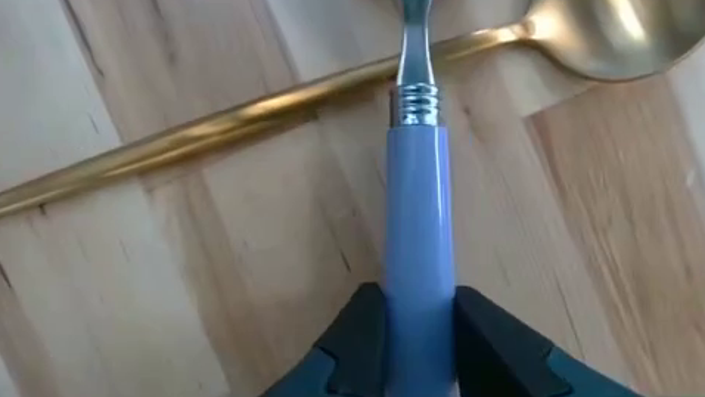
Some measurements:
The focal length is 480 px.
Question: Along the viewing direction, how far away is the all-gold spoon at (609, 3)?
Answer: 10.1 centimeters

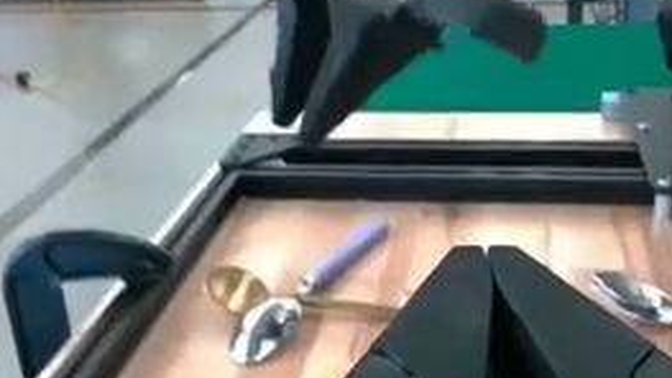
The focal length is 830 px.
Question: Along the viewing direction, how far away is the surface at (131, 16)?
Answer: 502.9 centimeters

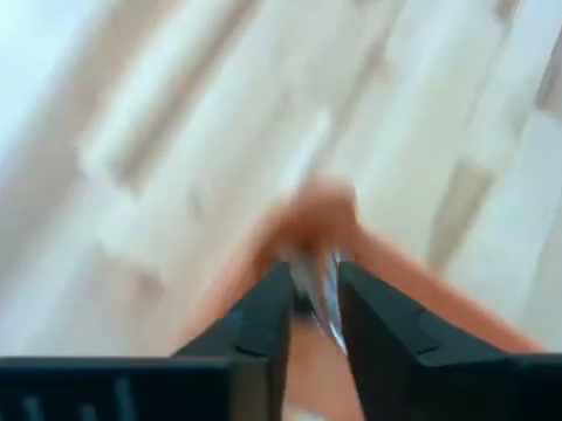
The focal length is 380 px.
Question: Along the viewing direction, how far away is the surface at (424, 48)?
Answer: 28.3 centimeters

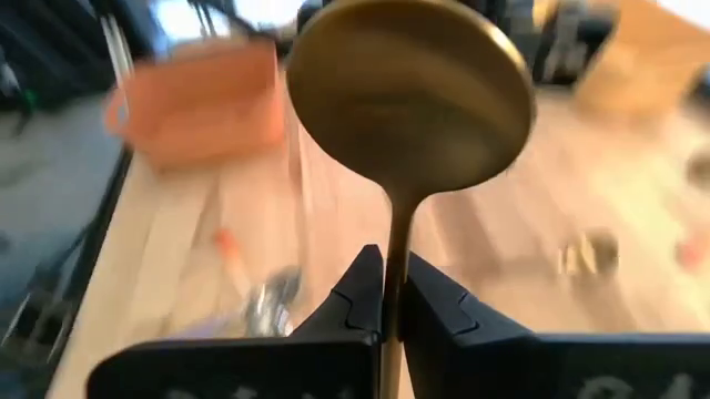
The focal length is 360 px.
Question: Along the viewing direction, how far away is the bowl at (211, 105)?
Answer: 52.5 centimeters

